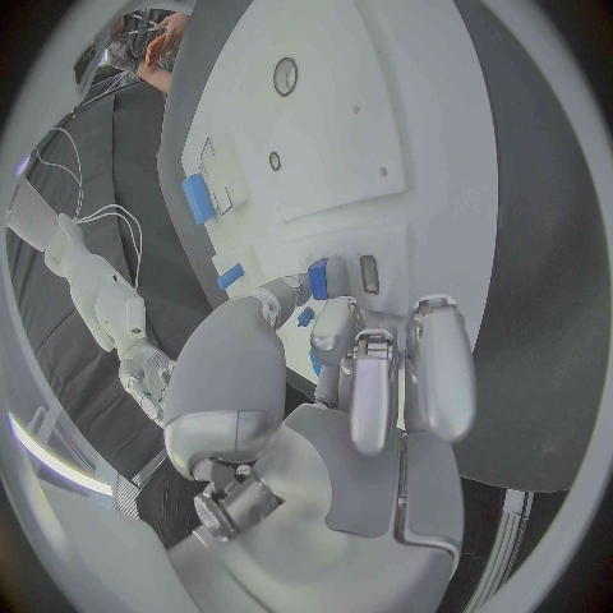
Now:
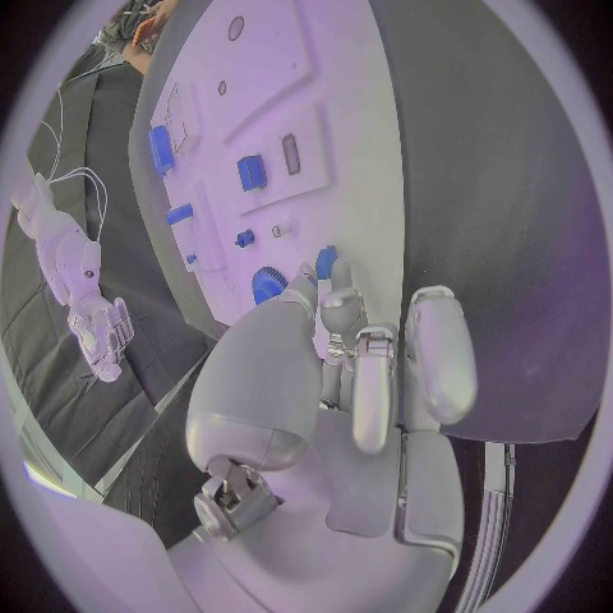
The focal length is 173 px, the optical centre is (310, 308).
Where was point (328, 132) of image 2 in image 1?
[415, 260]
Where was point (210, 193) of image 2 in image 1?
[263, 260]
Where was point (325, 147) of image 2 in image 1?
[409, 277]
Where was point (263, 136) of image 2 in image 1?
[335, 239]
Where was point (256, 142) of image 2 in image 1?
[325, 241]
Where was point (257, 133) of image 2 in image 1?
[325, 228]
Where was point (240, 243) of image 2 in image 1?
[302, 324]
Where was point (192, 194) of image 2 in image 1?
[241, 256]
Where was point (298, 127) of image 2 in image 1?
[382, 249]
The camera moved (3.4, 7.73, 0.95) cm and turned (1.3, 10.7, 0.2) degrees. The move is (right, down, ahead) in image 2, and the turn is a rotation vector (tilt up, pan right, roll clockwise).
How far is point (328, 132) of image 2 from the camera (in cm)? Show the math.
Match in image 1: (415, 260)
Lens distortion: too large to triangulate
Depth: about 9.8 cm
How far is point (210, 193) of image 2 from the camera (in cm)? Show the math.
Match in image 1: (263, 260)
Lens distortion: too large to triangulate
Depth: about 18.7 cm
